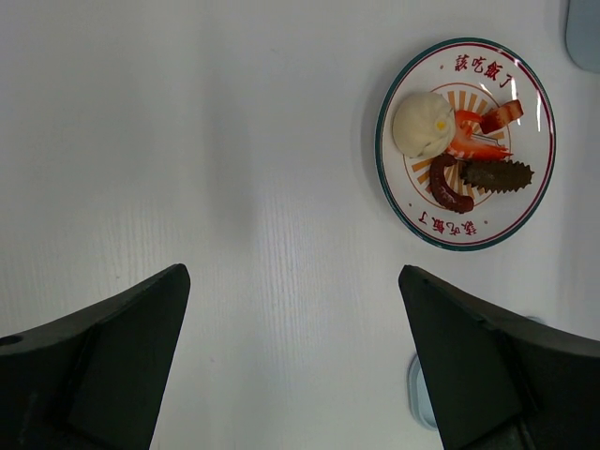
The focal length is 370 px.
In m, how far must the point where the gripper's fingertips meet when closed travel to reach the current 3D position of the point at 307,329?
0.21

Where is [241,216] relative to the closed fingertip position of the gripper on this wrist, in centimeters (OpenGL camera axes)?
(-5.1, 3.0, -17.2)

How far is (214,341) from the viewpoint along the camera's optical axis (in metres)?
0.33

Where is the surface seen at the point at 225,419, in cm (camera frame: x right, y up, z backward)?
(-7.1, -17.8, -33.7)

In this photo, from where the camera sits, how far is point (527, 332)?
81 millimetres

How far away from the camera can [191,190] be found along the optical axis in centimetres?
30.9

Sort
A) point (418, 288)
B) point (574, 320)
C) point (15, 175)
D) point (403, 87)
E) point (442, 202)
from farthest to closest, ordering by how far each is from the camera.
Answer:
point (574, 320)
point (442, 202)
point (403, 87)
point (15, 175)
point (418, 288)

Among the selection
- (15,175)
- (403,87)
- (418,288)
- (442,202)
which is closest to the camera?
(418,288)

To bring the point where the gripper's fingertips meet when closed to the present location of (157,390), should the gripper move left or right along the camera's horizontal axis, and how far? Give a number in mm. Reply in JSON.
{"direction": "left", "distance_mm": 44}

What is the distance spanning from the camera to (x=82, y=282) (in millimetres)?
296

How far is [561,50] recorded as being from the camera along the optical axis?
0.38 m

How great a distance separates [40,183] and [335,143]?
24.4 centimetres

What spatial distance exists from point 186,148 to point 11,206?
139mm

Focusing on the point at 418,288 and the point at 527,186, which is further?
the point at 527,186

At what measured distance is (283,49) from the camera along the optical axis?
315 millimetres

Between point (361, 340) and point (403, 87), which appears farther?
point (361, 340)

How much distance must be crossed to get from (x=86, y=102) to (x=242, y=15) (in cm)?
14.5

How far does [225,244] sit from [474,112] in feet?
0.90

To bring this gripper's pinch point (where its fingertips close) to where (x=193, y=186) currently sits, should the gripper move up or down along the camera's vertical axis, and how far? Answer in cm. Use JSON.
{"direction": "up", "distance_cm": 5.5}

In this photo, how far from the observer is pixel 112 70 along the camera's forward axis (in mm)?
286

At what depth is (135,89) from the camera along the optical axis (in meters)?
0.29

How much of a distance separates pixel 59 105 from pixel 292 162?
19.0cm

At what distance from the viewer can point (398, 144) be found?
1.080ft

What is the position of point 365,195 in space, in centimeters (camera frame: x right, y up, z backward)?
(6.0, 3.1, -34.7)

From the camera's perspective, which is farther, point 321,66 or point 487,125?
point 487,125

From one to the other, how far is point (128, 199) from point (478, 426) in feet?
0.95

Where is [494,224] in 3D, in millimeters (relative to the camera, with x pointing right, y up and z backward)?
(196, 4, -369)
